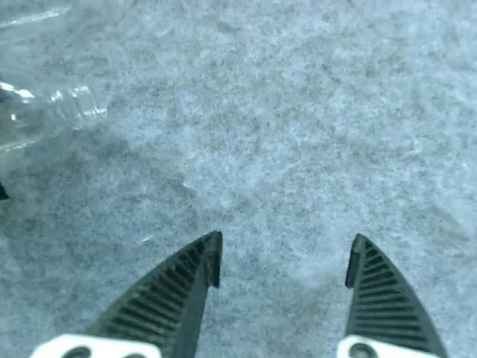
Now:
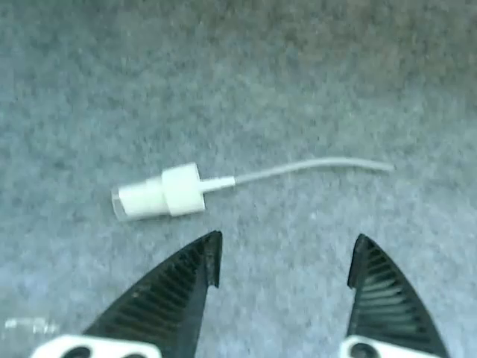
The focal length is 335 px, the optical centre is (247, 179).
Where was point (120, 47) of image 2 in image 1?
out of view
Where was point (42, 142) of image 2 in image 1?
out of view
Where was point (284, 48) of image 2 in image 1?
out of view
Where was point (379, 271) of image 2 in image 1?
on the gripper
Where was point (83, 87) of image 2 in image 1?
out of view
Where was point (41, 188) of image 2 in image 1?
out of view
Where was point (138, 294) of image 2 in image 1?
on the gripper
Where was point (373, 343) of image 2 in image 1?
on the gripper
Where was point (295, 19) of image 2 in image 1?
out of view
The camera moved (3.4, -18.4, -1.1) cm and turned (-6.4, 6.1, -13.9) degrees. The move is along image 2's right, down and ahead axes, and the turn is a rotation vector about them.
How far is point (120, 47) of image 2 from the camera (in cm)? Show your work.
Same point in image 1: out of view, so can't triangulate
Estimated depth ≈ 17.9 cm
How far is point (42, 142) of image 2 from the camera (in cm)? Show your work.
Same point in image 1: out of view, so can't triangulate
Estimated depth ≈ 17.0 cm
